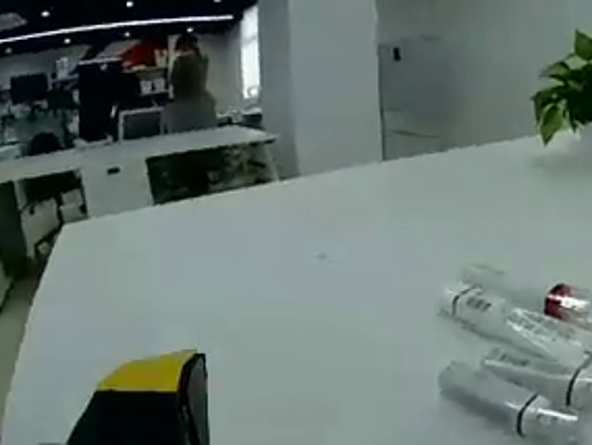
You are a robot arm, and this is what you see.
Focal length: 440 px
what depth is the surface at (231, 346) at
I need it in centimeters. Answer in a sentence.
Relative to the camera, the surface at (231, 346) sits at a depth of 47.1 cm.
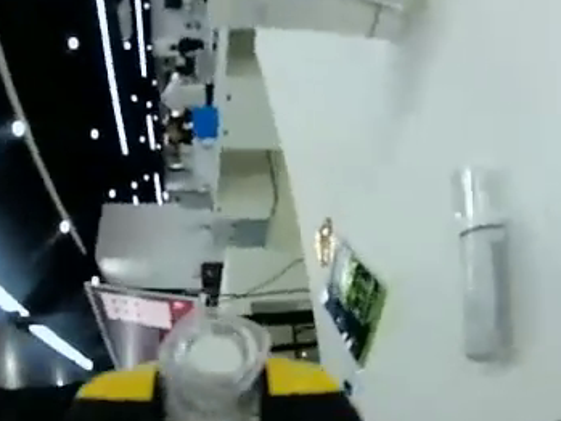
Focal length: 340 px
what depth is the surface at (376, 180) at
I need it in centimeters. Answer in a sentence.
Relative to the camera, the surface at (376, 180) sits at a depth of 36.8 cm.
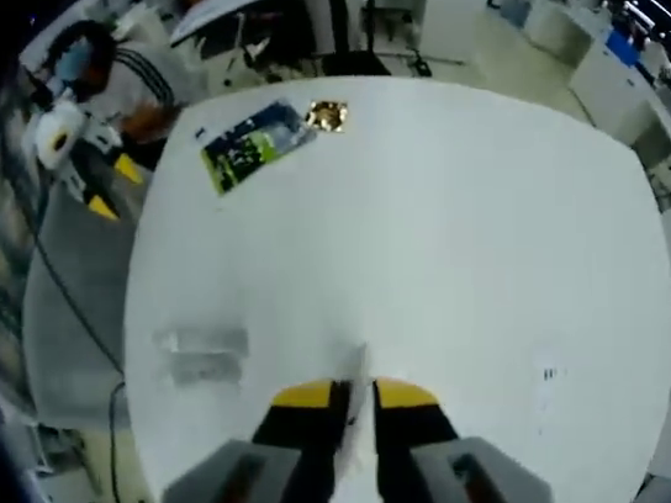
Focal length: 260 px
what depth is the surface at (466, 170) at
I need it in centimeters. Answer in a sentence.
Relative to the camera, the surface at (466, 170) sits at a depth of 29.8 cm.
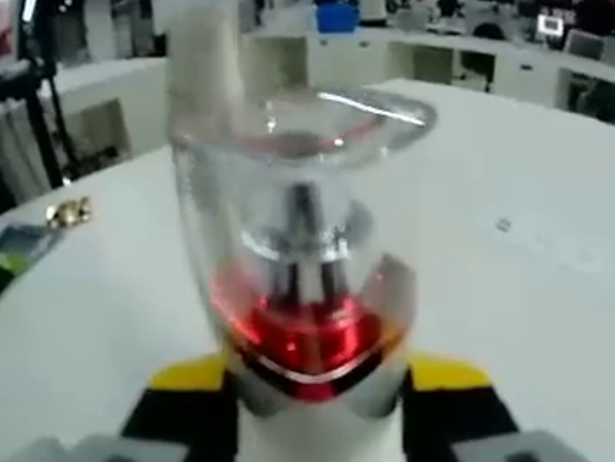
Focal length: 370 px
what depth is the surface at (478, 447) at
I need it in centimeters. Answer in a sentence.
Relative to the camera, the surface at (478, 447) sits at a depth of 5.7 cm.
